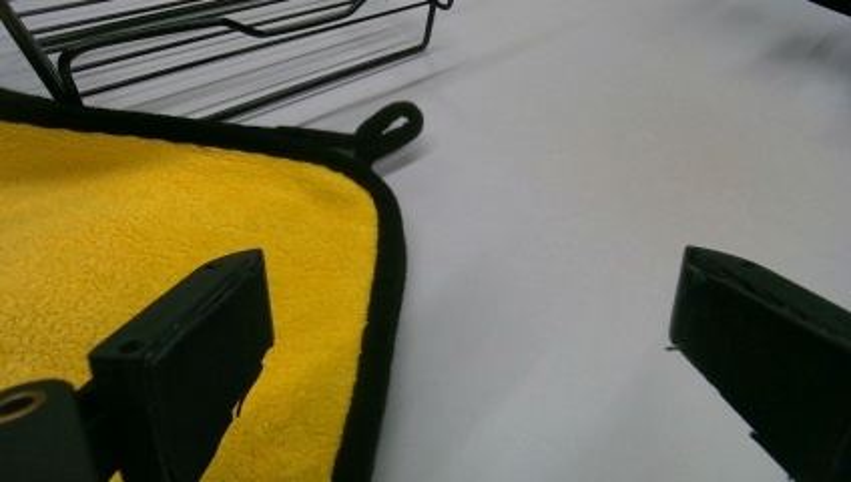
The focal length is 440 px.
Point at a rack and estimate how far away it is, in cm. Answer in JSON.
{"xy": [237, 55], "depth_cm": 25.7}
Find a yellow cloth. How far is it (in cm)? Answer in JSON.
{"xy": [125, 205], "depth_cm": 17.3}
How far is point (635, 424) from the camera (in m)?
0.15
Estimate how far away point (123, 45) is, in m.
0.25
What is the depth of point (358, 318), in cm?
15.8
